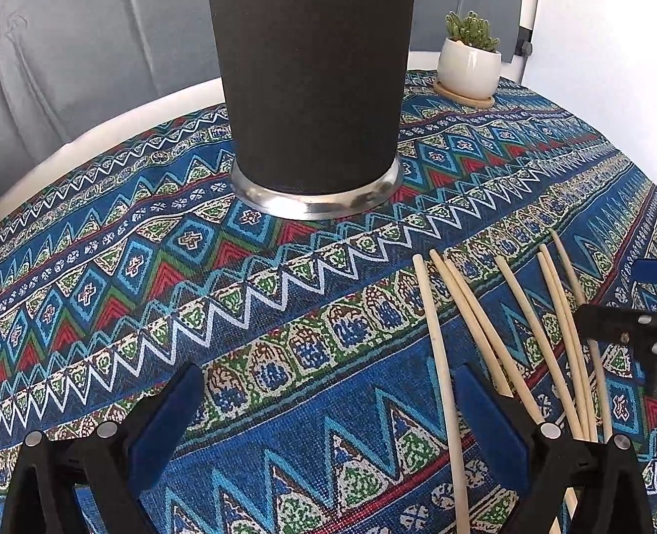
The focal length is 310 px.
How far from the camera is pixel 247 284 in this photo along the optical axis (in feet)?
0.462

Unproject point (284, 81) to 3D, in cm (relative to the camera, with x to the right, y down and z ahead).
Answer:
(-1.9, -8.2, 11.5)

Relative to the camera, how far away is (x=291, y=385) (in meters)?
0.112

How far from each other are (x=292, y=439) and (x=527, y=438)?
0.262ft

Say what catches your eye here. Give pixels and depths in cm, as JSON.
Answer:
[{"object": "black holder", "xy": [313, 72], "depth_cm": 11.2}, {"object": "wooden chopsticks", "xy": [538, 331], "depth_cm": 12.2}, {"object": "counter", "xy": [80, 275], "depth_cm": 14.5}]

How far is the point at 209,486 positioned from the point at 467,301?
0.440 feet

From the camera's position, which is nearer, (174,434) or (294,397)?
(174,434)

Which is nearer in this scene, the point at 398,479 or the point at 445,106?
the point at 398,479

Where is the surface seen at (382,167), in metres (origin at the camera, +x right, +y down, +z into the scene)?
(0.032, -0.059, 0.172)

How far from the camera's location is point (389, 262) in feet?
0.488

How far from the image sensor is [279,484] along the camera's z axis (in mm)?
87

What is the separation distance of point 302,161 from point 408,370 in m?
0.111

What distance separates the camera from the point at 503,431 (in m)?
0.069

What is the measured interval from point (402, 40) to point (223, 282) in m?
0.149

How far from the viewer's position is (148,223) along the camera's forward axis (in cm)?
16.7

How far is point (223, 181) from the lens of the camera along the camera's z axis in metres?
0.193

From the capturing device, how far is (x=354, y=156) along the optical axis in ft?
0.503

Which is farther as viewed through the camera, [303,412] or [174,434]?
[303,412]
